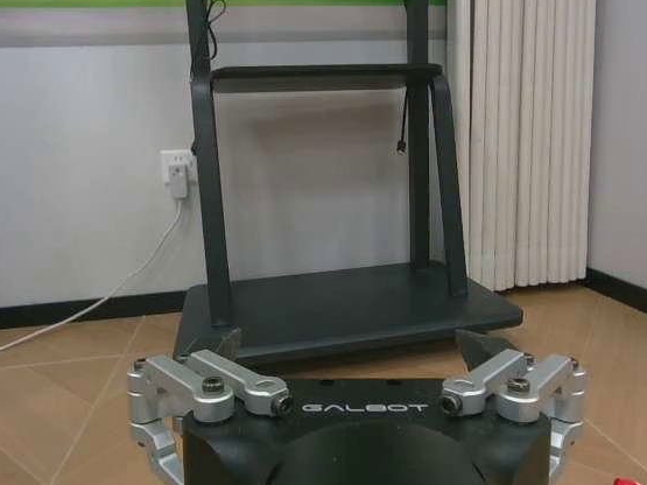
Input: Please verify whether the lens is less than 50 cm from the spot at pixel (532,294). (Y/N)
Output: N
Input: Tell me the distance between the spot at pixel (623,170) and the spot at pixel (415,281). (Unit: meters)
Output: 0.595 m
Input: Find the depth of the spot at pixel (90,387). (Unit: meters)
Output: 0.886 m
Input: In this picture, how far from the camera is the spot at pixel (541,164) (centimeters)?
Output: 117.1 cm
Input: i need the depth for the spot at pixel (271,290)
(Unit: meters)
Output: 1.116 m
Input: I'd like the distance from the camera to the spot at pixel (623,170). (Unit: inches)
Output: 44.4 in
